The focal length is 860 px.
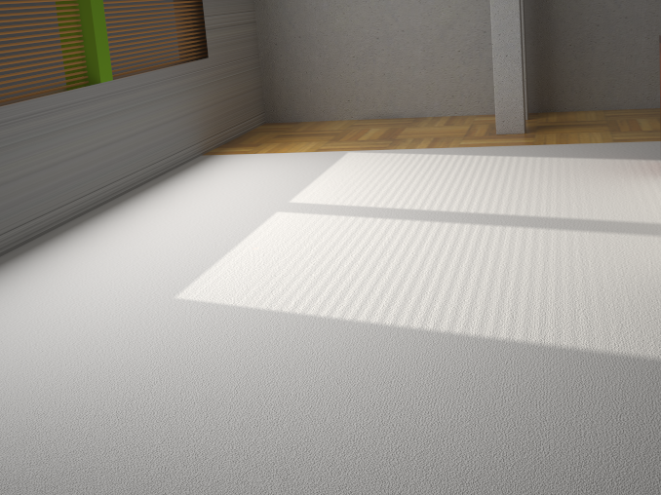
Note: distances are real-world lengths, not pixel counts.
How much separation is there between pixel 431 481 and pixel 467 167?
129 inches

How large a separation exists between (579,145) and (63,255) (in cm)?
319

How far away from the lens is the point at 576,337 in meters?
2.61

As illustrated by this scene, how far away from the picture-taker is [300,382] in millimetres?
2508

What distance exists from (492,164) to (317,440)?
3.19 metres

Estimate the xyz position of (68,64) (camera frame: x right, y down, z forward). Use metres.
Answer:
(-1.41, -0.98, 4.65)

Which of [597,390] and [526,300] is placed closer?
[597,390]

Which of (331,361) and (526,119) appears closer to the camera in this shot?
(331,361)

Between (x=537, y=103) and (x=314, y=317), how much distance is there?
14.4 ft

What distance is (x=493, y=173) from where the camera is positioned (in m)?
4.82

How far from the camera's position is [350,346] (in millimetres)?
2713

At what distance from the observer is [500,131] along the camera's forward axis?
5.97 metres

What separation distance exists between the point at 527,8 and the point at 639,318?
14.5 feet

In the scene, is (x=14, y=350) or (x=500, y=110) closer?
(x=14, y=350)

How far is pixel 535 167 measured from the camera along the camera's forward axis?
4893 millimetres

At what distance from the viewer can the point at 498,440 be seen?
210cm

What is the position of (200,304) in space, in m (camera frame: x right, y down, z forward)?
(-0.47, 0.20, 3.20)

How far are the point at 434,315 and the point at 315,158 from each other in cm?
295

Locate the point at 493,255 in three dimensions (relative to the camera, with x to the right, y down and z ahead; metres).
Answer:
(0.65, 0.03, 3.43)

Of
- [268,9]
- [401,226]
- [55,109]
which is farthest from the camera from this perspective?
[268,9]

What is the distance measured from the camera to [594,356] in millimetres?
2484

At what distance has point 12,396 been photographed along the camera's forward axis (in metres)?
2.61

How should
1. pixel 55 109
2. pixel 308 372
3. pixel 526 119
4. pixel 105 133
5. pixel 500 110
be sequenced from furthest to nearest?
pixel 526 119
pixel 500 110
pixel 105 133
pixel 55 109
pixel 308 372
